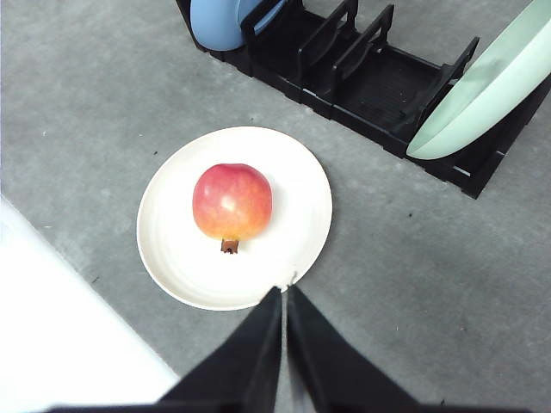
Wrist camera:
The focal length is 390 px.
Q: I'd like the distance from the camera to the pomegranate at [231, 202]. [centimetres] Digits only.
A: 36.1
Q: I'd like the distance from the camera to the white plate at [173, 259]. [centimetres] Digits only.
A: 39.9
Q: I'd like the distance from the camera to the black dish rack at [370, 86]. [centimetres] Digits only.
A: 45.7
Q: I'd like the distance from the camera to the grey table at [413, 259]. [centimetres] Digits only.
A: 37.2
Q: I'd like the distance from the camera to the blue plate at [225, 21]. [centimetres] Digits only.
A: 41.2
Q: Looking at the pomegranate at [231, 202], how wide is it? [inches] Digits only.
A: 3.1
